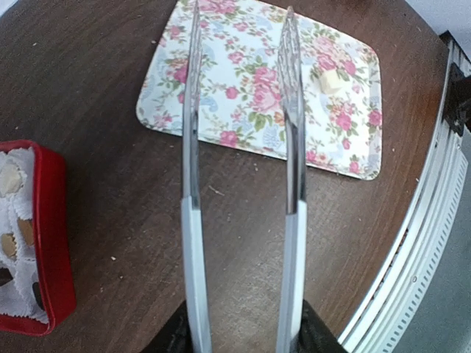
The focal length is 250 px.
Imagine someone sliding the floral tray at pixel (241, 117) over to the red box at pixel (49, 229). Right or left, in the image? left
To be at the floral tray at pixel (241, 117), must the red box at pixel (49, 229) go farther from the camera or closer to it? farther
